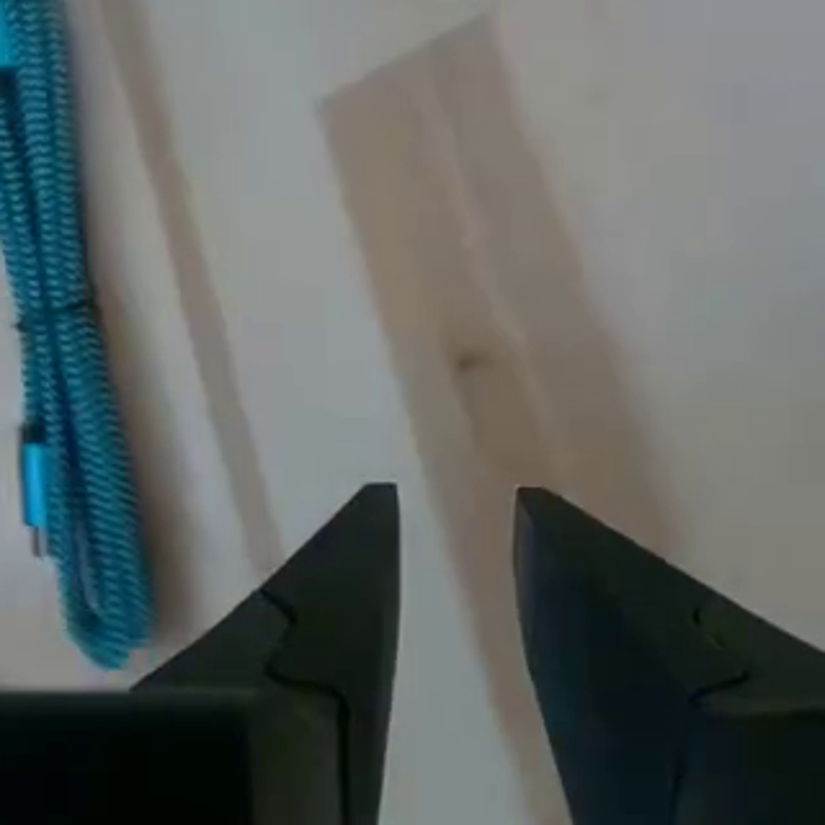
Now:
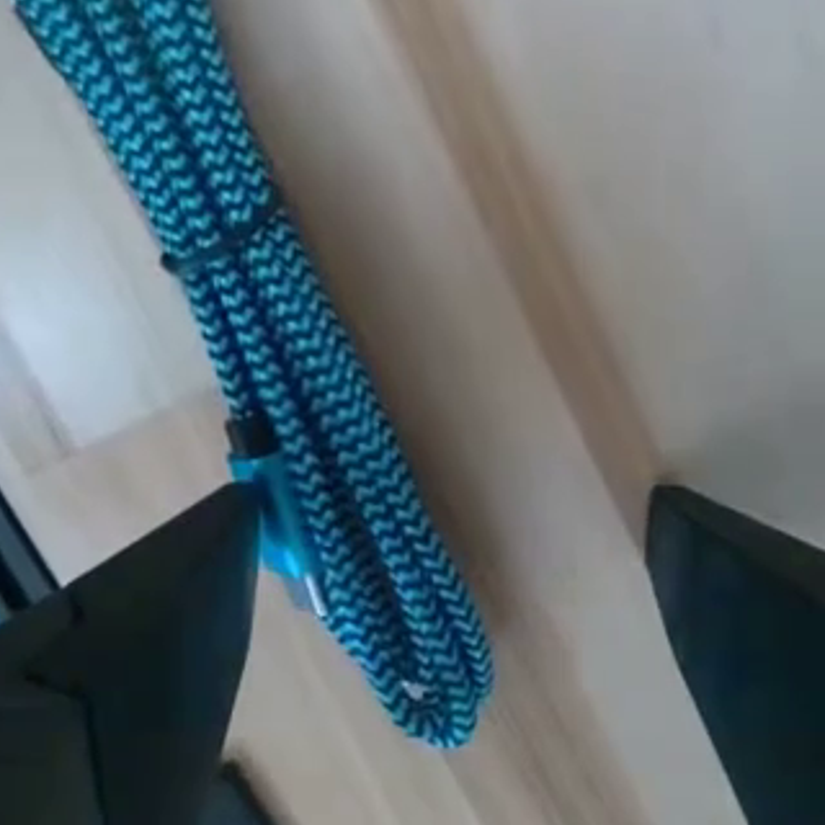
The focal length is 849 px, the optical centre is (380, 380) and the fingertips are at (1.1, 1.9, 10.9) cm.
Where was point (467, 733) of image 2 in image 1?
[122, 660]
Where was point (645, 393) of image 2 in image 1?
[260, 454]
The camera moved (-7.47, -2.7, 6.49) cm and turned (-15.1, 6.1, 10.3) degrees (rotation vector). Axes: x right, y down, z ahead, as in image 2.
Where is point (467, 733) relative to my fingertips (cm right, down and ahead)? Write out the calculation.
Same point in image 1: (122, 660)
Lens distortion: small
Corrected for the turn = (122, 660) rotated by (15.1, -6.1, -10.3) degrees = (72, 481)
Parallax in x = 72 - 467 = -395 px
Pixels from centre = 72 - 380 = -308 px
Depth = (focal length × move right - pixels from centre × move ahead) / parallax = (849 × (-7.47) - (-308) × 6.49) / (-395) = (-6342.03 - (-1998.92)) / (-395) = -4343.11 / (-395) = 11.0 cm
Right of the camera = (x - centre x) × depth / focal length = (467 - 380) × 11.0 / 849 = 1.1 cm
Down from the camera = (y - centre y) × depth / focal length = (733 - 380) × 11.0 / 849 = 4.6 cm
Offset = (right, down, depth) - fingertips = (1.1, 4.6, 11.0) - (1.1, 1.9, 10.9) = (0.0, 2.7, 0.1) cm
Between the fingers? no
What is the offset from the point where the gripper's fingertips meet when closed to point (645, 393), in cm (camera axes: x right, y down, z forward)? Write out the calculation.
Same point in image 1: (260, 454)
Lens distortion: small
Corrected for the turn = (260, 454) rotated by (15.1, -6.1, -10.3) degrees = (160, 258)
Parallax in x = 160 - 645 = -485 px
Pixels from centre = 160 - 380 = -220 px
Depth = (focal length × move right - pixels from centre × move ahead) / parallax = (849 × (-7.47) - (-220) × 6.49) / (-485) = (-6342.03 - (-1427.8)) / (-485) = -4914.23 / (-485) = 10.1 cm
Right of the camera = (x - centre x) × depth / focal length = (645 - 380) × 10.1 / 849 = 3.2 cm
Down from the camera = (y - centre y) × depth / focal length = (393 - 380) × 10.1 / 849 = 0.2 cm
Offset = (right, down, depth) - fingertips = (3.2, 0.2, 10.1) - (1.1, 1.9, 10.9) = (2.1, -1.7, -0.8) cm
Between the fingers? no
